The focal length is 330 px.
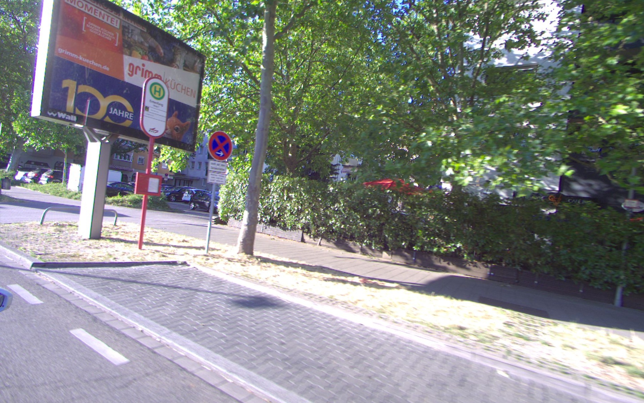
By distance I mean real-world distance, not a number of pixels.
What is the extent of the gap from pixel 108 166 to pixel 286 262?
15.9ft

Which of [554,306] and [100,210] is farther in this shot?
[100,210]

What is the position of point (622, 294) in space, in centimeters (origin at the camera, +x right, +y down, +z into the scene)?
(734, 199, 813)

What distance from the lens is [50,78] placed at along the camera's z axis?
688cm

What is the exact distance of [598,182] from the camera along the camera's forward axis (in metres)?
13.9

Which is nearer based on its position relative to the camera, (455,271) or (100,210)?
(100,210)

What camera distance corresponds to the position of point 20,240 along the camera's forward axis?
275 inches

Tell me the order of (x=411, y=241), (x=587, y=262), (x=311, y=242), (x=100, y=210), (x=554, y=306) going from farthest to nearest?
(x=311, y=242) → (x=411, y=241) → (x=587, y=262) → (x=100, y=210) → (x=554, y=306)

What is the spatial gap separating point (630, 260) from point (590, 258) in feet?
2.47

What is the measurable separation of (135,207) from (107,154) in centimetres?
1271

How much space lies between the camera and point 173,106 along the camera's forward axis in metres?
9.32

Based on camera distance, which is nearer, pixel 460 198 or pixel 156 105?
pixel 156 105

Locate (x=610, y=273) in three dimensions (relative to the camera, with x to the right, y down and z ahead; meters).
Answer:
(6.93, 1.45, 7.99)

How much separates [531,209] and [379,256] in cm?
464

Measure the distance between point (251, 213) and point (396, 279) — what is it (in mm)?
3776

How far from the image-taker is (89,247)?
6840mm

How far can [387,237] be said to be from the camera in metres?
10.9

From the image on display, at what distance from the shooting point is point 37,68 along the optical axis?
6986 mm

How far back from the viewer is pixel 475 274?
9765mm

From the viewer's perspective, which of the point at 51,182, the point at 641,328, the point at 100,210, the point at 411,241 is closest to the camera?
the point at 641,328

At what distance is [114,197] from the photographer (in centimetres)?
1968

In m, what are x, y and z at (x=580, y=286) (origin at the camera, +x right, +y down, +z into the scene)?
(6.69, 1.89, 8.61)

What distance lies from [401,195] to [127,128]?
812 cm
